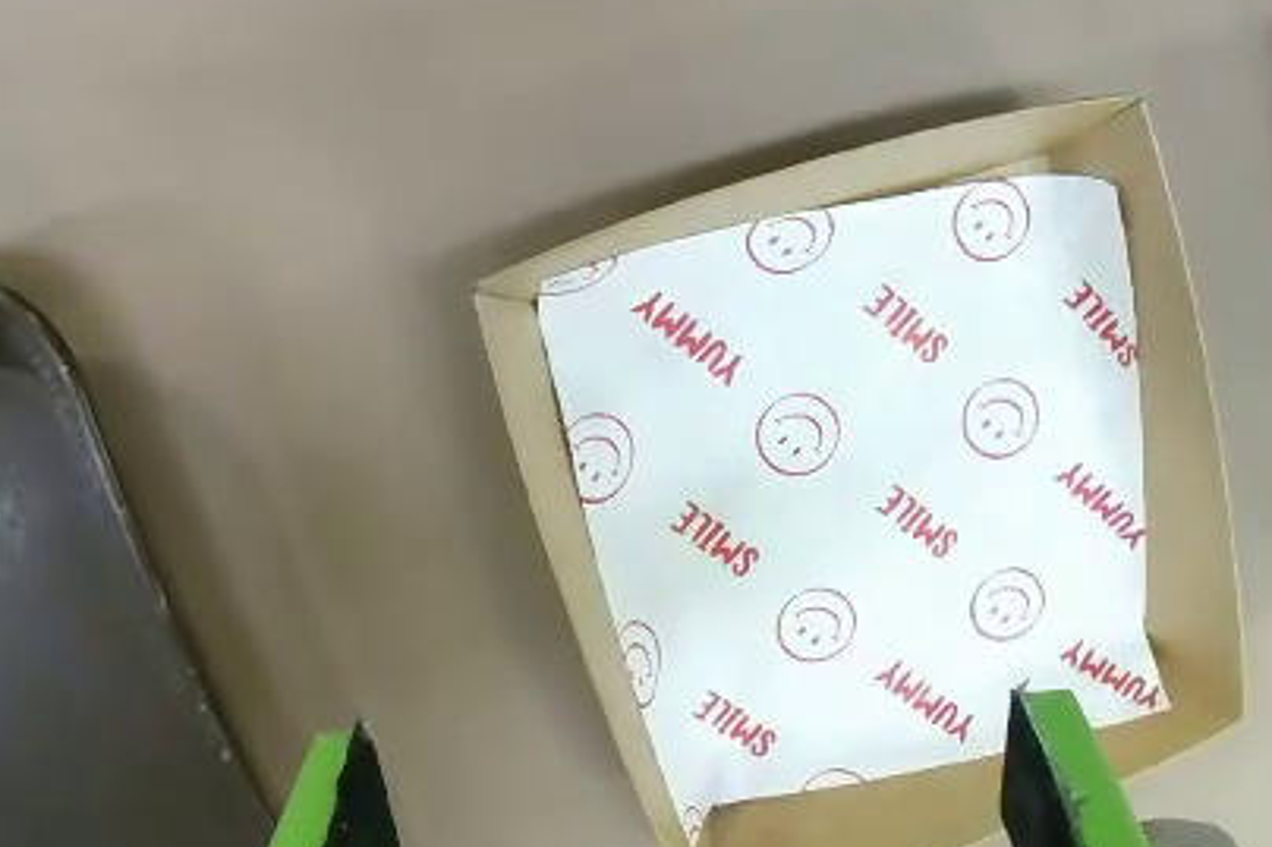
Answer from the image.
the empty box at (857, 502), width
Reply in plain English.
Maybe 0.136 m.

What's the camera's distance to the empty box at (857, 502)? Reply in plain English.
Looks like 0.243 m.

